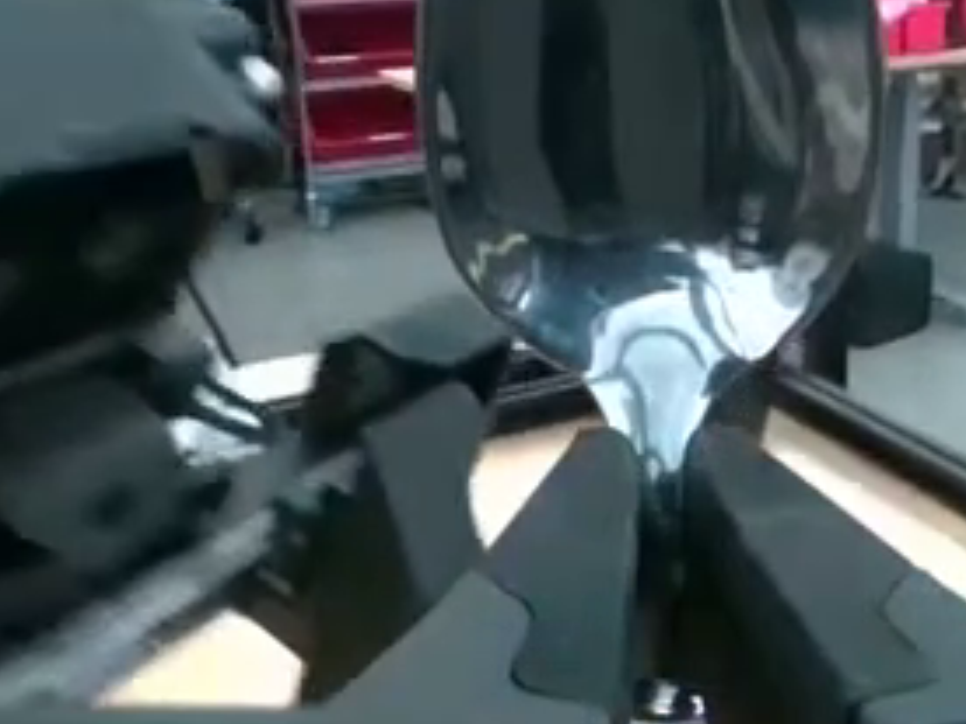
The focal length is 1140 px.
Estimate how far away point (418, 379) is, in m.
0.192
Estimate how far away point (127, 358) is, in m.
0.164
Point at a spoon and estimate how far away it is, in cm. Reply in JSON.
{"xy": [645, 22], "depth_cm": 11.0}
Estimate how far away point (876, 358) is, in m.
2.860
